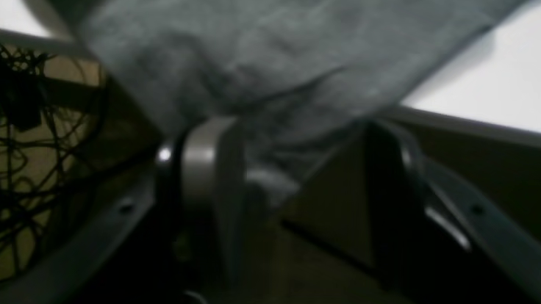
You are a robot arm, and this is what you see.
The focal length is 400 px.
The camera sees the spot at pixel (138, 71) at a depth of 0.123 meters.
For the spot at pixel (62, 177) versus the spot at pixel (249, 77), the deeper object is the spot at pixel (62, 177).
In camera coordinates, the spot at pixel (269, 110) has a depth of 0.124 meters.
